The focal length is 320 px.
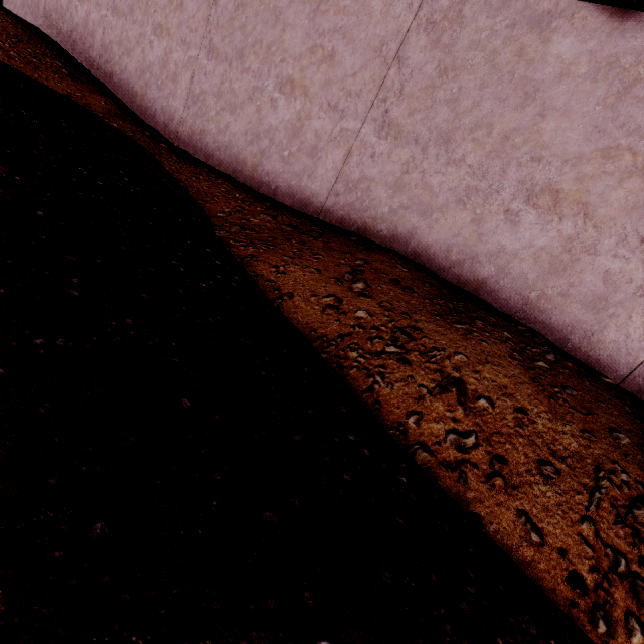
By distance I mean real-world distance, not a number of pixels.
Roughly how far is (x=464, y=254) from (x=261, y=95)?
419 cm

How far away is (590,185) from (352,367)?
2958 millimetres

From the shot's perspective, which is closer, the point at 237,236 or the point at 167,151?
the point at 237,236

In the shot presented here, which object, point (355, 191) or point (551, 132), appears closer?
point (551, 132)

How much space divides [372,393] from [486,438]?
74 cm

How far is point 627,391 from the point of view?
301 cm

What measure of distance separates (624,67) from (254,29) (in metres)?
5.08

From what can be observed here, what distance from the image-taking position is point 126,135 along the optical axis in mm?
6059

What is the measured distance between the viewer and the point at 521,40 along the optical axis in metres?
3.29

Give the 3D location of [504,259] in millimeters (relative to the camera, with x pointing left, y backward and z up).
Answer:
(-2001, -3527, 689)

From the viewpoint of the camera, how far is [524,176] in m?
3.37

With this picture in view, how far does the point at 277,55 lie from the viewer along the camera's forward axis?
499cm

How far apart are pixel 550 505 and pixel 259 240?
3.38 metres

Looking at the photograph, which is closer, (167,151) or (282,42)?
(282,42)

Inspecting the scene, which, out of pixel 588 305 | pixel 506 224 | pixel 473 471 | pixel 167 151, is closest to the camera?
pixel 473 471

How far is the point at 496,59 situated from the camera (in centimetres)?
342

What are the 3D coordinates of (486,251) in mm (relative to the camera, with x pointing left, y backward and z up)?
(-1848, -3617, 797)

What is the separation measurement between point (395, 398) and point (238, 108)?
5688 mm

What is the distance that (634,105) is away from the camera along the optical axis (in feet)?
9.45

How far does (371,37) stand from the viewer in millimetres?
4145

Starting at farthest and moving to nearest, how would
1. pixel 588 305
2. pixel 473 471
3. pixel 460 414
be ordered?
pixel 588 305 > pixel 460 414 > pixel 473 471

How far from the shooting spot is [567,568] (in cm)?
158

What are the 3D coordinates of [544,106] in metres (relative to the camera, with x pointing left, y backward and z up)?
(-2.23, -3.23, 2.16)
